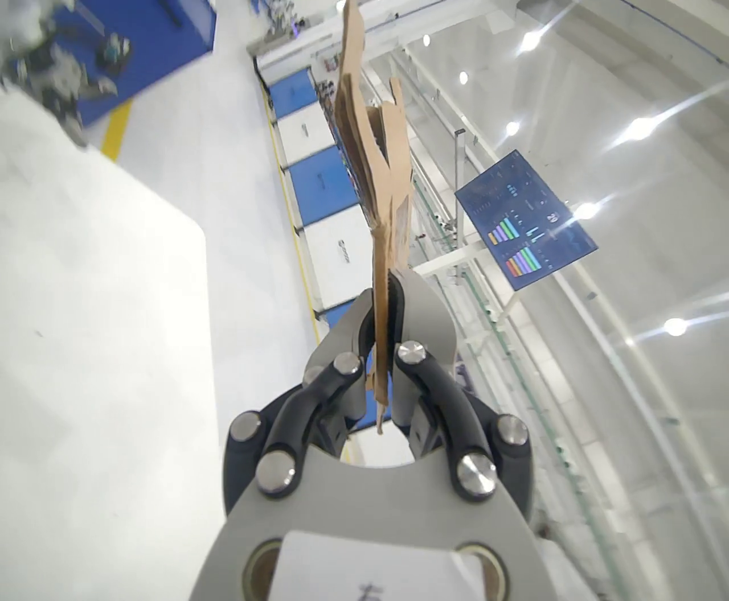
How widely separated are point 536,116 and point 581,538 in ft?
21.397

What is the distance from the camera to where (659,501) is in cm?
333.8

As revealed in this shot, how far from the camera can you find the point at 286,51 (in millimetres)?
4709

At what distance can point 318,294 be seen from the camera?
375.5 cm

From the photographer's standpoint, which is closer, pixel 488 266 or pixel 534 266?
pixel 534 266

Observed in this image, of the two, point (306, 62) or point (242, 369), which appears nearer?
point (242, 369)

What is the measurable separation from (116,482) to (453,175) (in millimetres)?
5947

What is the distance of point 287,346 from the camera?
286.9cm

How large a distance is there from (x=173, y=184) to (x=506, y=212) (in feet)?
11.098

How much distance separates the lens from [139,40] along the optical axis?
3.188ft

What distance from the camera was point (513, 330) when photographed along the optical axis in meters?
4.977

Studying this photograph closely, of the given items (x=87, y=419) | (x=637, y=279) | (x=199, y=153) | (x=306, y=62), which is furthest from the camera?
(x=306, y=62)

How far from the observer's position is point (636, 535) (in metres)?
3.559

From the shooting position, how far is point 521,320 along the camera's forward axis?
4831 millimetres

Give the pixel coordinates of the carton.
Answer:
[376,165]

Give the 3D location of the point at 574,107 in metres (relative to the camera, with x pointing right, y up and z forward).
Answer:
(2.751, 2.419, 3.603)

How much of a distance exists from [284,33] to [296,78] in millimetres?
711

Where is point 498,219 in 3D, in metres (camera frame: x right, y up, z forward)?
(1.544, 0.803, 3.328)
